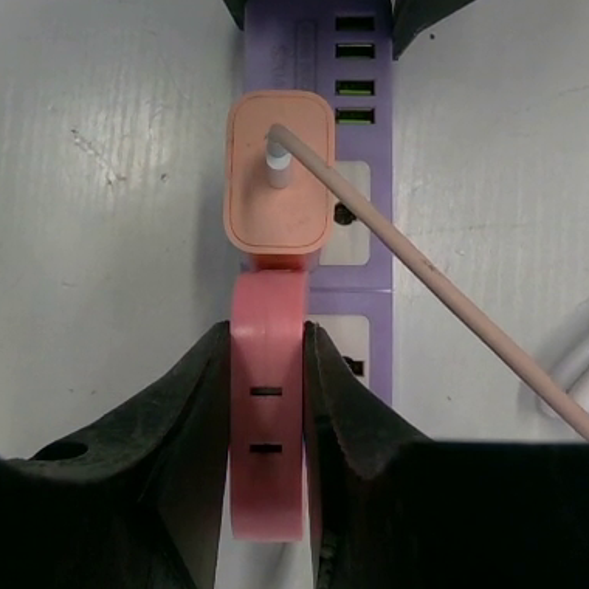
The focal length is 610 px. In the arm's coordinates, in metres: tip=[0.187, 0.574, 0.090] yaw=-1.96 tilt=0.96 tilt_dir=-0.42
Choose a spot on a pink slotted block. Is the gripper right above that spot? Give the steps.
Pink slotted block: at (267, 490)
Where the gripper would land: (268, 329)
Error right in the picture ≈ 0.000 m
Error up in the picture ≈ -0.006 m
Picture right, in the arm's axes = (cos(yaw), sin(yaw)) = (cos(-1.96), sin(-1.96)) = (-0.379, -0.925)
Picture up, in the arm's axes = (-sin(yaw), cos(yaw)) = (0.925, -0.379)
Move = error right * picture right + error up * picture up = 0.000 * (-0.379, -0.925) + (-0.006) * (0.925, -0.379) = (-0.006, 0.002) m
Target = tip + move = (0.187, 0.574) + (-0.006, 0.002) = (0.181, 0.576) m
Length of the move = sqrt((-0.006)^2 + 0.002^2) = 0.006 m
Lined up (within 0.02 m)? 0.006 < 0.02, so yes
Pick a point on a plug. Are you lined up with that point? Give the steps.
Plug: at (278, 196)
Where the gripper would land: (268, 329)
Error right in the picture ≈ 0.002 m
Error up in the picture ≈ 0.035 m
Picture right, in the arm's axes = (cos(yaw), sin(yaw)) = (cos(-1.96), sin(-1.96)) = (-0.379, -0.925)
Picture up, in the arm's axes = (-sin(yaw), cos(yaw)) = (0.925, -0.379)
Move = error right * picture right + error up * picture up = 0.002 * (-0.379, -0.925) + 0.035 * (0.925, -0.379) = (0.032, -0.015) m
Target = tip + move = (0.187, 0.574) + (0.032, -0.015) = (0.219, 0.559) m
Length of the move = sqrt(0.032^2 + (-0.015)^2) = 0.035 m
Lined up (within 0.02 m)? 0.035 >= 0.02, so no
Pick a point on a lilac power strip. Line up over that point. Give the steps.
Lilac power strip: at (365, 48)
Where the gripper would land: (268, 329)
Error right in the picture ≈ 0.031 m
Error up in the picture ≈ 0.094 m
Picture right, in the arm's axes = (cos(yaw), sin(yaw)) = (cos(-1.96), sin(-1.96)) = (-0.379, -0.925)
Picture up, in the arm's axes = (-sin(yaw), cos(yaw)) = (0.925, -0.379)
Move = error right * picture right + error up * picture up = 0.031 * (-0.379, -0.925) + 0.094 * (0.925, -0.379) = (0.075, -0.064) m
Target = tip + move = (0.187, 0.574) + (0.075, -0.064) = (0.262, 0.510) m
Length of the move = sqrt(0.075^2 + (-0.064)^2) = 0.099 m
Lined up already (within 0.02 m)? 0.099 >= 0.02, so no
